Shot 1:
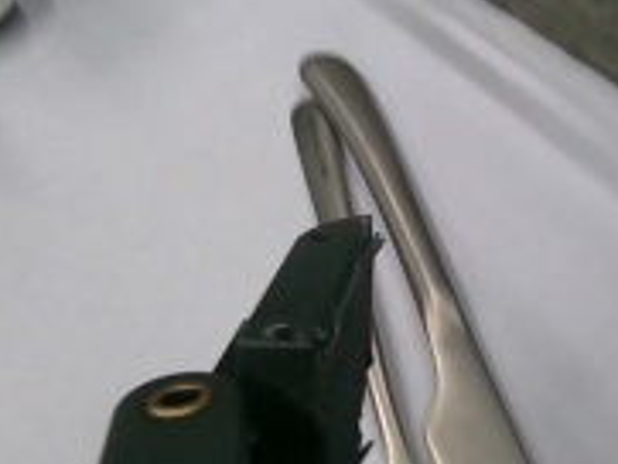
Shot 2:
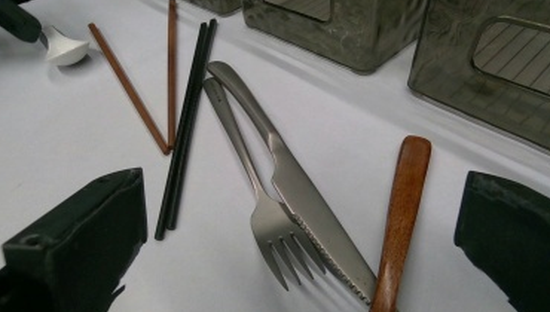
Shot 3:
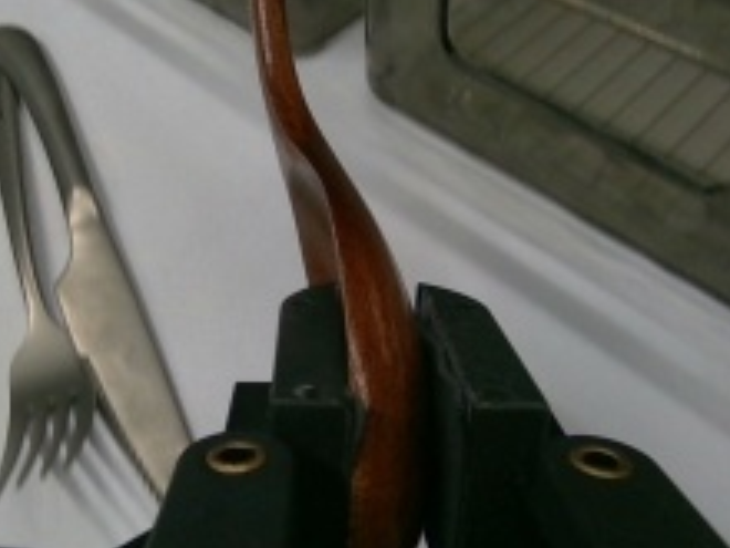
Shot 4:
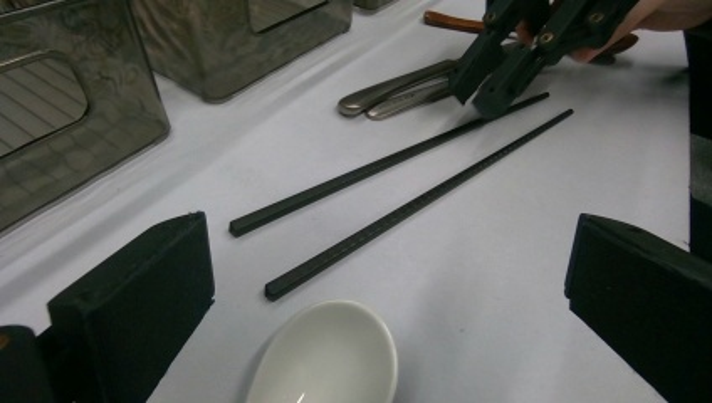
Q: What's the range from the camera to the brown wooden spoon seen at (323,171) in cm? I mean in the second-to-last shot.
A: Approximately 10.9 centimeters.
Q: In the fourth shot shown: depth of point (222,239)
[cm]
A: Approximately 15.9 centimeters.
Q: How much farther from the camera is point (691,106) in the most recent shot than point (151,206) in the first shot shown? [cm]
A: 3.9 centimeters.
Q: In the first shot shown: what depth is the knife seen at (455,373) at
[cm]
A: Approximately 17.8 centimeters.
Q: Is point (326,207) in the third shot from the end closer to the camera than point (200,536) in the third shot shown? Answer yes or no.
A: No.
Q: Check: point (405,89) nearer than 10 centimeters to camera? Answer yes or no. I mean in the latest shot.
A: No.
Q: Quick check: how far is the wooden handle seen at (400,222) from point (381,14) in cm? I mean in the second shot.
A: Approximately 13.8 centimeters.
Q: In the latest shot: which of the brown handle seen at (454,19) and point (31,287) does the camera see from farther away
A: The brown handle seen at (454,19).
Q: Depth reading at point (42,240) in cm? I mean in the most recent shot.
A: Approximately 15.0 centimeters.
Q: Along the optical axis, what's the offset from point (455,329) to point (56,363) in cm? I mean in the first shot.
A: Approximately 3.8 centimeters.
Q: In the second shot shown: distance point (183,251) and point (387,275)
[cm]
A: Approximately 9.9 centimeters.
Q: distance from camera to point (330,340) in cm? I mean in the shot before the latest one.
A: Approximately 8.7 centimeters.
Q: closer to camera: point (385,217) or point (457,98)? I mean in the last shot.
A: Point (385,217).
